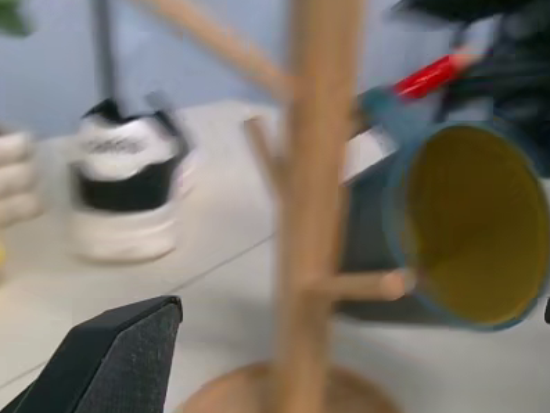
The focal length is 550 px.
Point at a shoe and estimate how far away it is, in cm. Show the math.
Pixel: (126, 171)
Edge pixels: (116, 261), (136, 117)
Size in pixels = √((136 − 116)² + (261 − 117)²) = 145 px
Actual size ≈ 11.4 cm
Depth = focal length × actual size / size in pixels = 550 × 11.4 / 145 = 43.2 cm
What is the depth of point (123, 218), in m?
0.430
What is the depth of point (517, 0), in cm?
27.6
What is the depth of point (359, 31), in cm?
18.2
